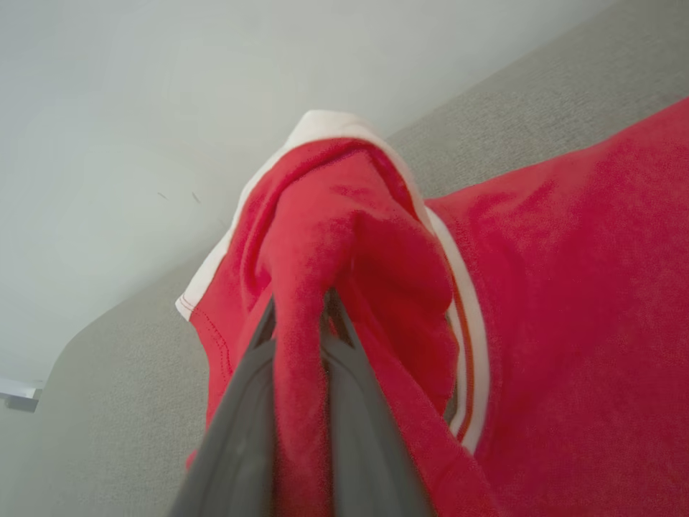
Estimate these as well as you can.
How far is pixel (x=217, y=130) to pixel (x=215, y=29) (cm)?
approximately 10.7 cm
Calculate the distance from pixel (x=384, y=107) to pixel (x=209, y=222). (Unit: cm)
approximately 30.3 cm
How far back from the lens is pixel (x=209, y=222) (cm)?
approximately 53.1 cm
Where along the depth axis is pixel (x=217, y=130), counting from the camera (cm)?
approximately 41.7 cm
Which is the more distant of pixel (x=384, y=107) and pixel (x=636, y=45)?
pixel (x=384, y=107)
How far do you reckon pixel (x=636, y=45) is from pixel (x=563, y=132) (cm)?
approximately 6.4 cm
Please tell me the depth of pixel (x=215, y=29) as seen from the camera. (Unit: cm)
approximately 33.6 cm
